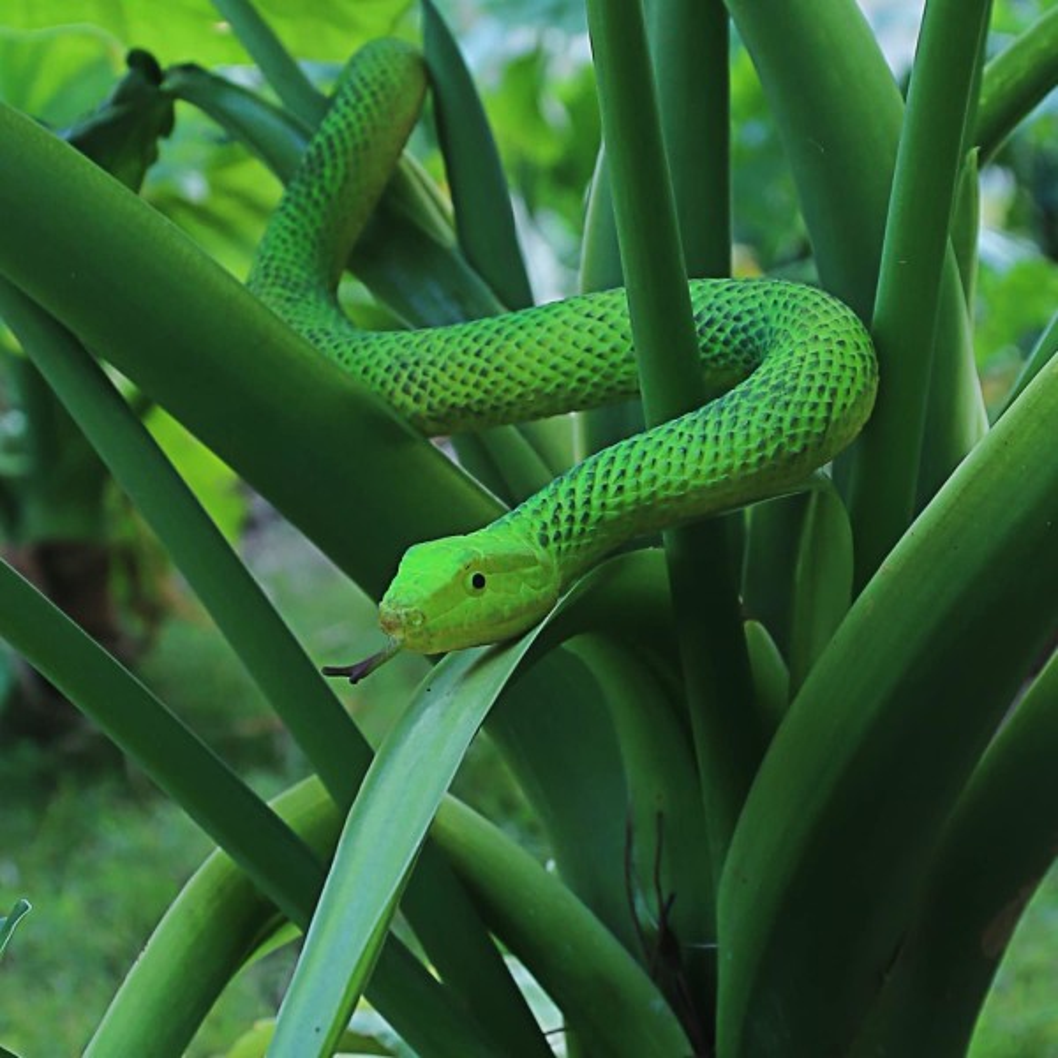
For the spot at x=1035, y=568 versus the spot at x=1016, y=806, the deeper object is the spot at x=1016, y=806.
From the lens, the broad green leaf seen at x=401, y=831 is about 60 cm away.
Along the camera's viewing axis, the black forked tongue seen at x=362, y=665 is 68 cm out.
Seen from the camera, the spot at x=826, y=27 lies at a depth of 79 cm.
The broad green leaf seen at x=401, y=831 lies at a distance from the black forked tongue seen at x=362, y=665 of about 10 cm.
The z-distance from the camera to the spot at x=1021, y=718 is 76 cm.
